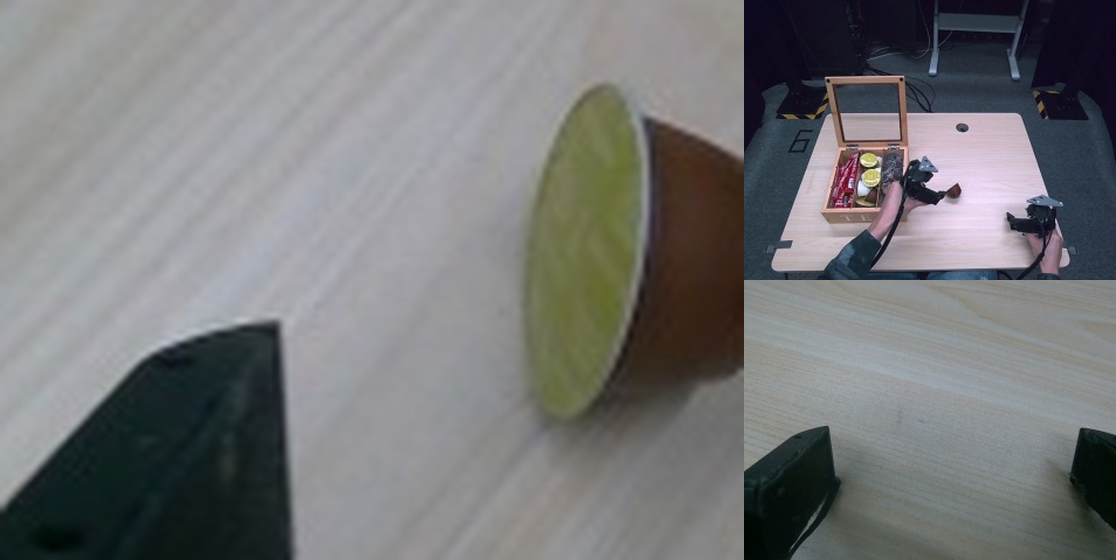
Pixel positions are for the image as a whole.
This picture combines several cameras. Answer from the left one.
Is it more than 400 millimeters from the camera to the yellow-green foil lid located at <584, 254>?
no

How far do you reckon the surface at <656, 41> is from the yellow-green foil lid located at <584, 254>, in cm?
Around 7.3 centimeters.

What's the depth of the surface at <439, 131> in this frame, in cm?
The depth is 23.5 centimeters.

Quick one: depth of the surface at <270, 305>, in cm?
Roughly 22.1 centimeters.

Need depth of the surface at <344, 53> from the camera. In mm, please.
Roughly 247 millimeters.

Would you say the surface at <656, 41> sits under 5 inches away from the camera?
no

